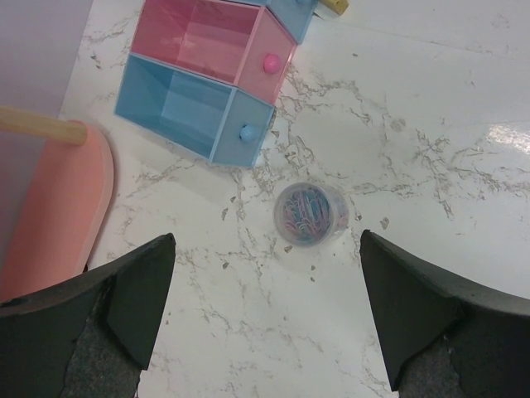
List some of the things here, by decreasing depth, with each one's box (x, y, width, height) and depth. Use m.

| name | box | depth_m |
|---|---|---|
| pink tray | [0, 125, 113, 177] | 0.493 |
| blue drawer | [115, 55, 159, 112] | 0.396 |
| pink drawer | [132, 0, 164, 104] | 0.382 |
| clear paper clip container | [274, 182, 75, 64] | 0.297 |

